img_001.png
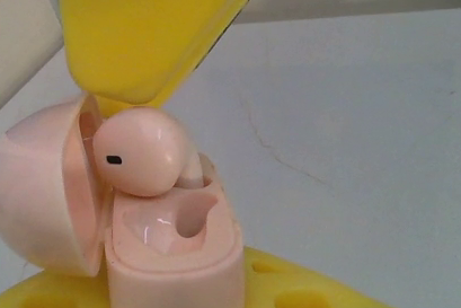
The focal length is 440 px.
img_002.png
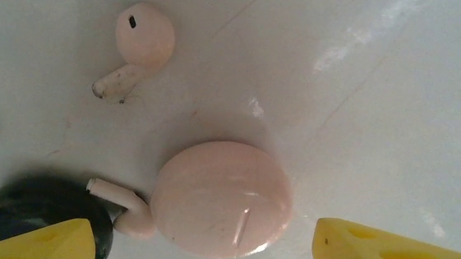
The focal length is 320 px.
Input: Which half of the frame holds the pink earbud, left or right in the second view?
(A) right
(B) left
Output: (B) left
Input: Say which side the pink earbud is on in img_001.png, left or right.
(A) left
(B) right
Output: (A) left
